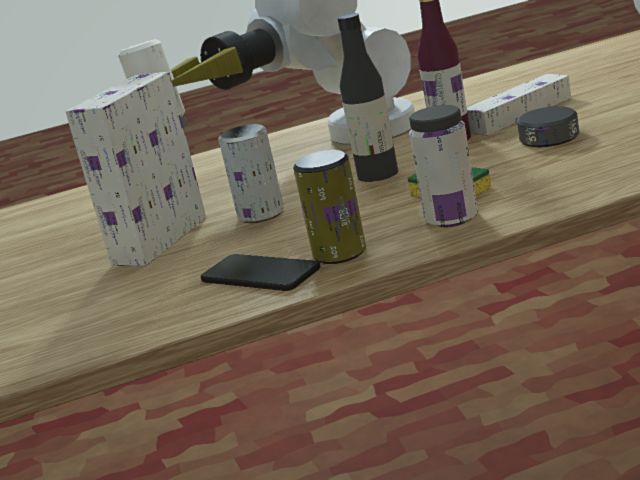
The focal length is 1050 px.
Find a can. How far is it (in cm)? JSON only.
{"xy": [548, 126], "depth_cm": 145.4}
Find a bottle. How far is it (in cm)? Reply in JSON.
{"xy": [365, 106], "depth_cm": 144.0}
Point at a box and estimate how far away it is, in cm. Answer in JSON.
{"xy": [137, 167], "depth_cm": 133.8}
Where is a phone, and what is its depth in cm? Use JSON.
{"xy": [261, 272], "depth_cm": 123.3}
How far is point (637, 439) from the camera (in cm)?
204.1
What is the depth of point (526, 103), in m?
1.607
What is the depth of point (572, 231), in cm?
123.4
